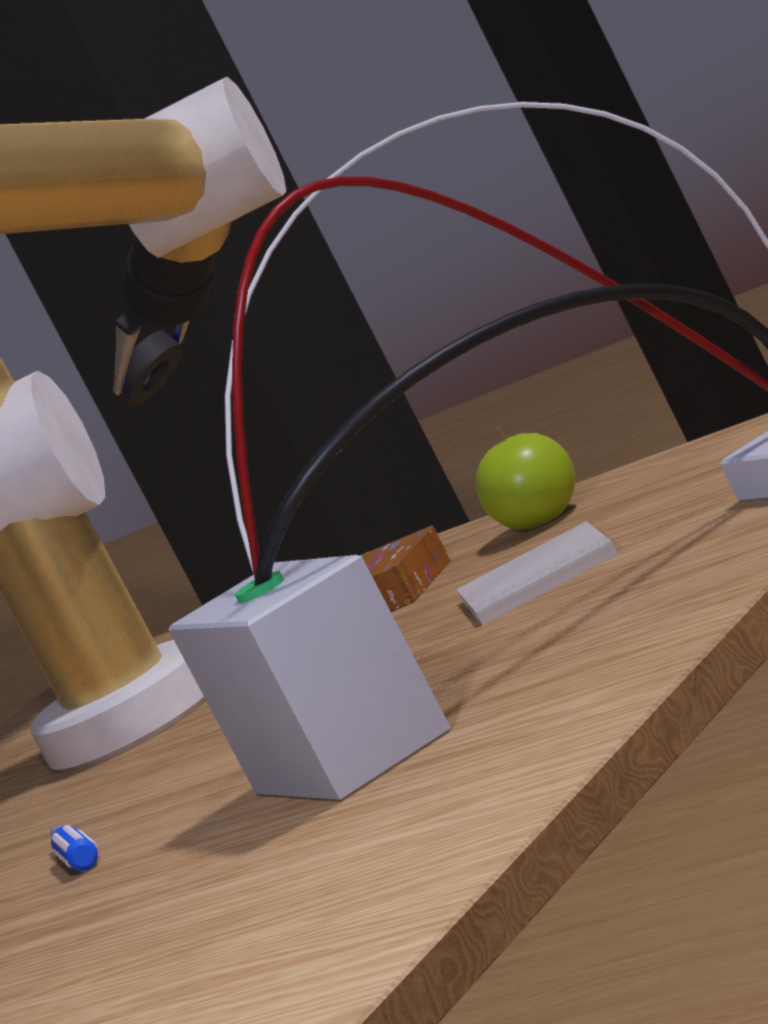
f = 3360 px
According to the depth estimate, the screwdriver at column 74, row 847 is 6.4 ft from the camera.
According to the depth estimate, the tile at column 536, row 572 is 6.8 ft from the camera.
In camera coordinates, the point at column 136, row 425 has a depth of 16.4 ft.
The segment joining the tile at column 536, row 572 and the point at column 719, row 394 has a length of 7.8 ft.
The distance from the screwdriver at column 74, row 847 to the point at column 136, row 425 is 10.1 ft.
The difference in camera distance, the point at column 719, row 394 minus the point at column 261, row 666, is 8.5 ft.
